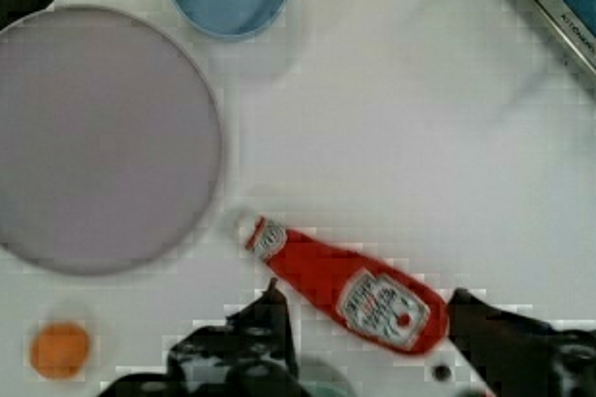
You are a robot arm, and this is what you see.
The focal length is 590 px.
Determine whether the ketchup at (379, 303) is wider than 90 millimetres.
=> No
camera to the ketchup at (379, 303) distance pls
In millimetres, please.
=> 502 millimetres from the camera.
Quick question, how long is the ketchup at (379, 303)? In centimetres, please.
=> Estimated 19.8 centimetres.
